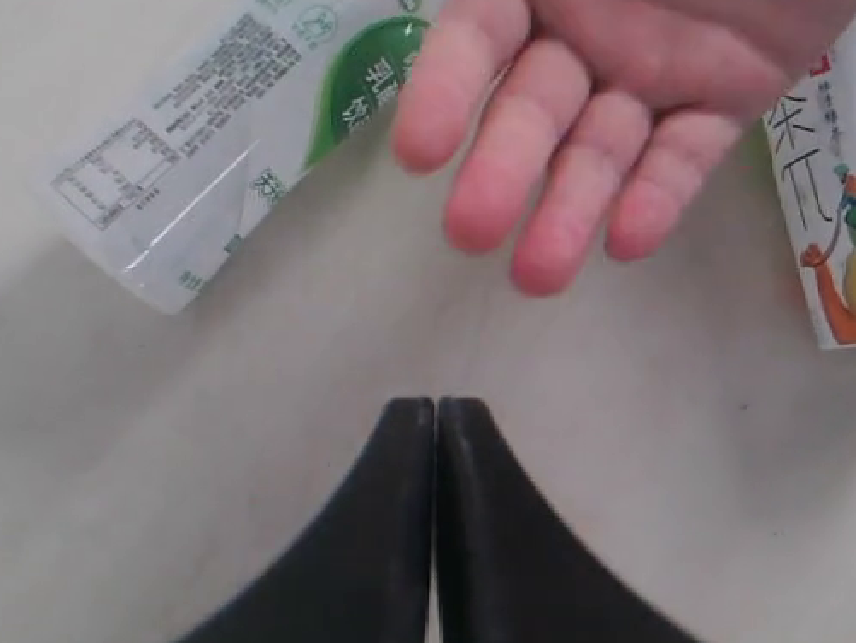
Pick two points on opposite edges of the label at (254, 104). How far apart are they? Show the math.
Physical size ≈ 5.1 cm
Endpoints: (198, 47), (312, 163)
Apparent size = √((312 − 198)² + (163 − 47)²) = 163 px
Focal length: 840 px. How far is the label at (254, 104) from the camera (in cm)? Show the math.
Distance from the camera = focal length × physical size ÷ apparent size = 840 × 5.1 ÷ 163 = 26.3 cm
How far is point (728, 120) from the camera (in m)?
0.208
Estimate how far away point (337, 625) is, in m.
0.066
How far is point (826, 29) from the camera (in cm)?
19.6
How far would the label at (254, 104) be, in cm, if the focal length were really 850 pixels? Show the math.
Distance from the camera = focal length × physical size ÷ apparent size = 850 × 5.1 ÷ 163 = 26.6 cm
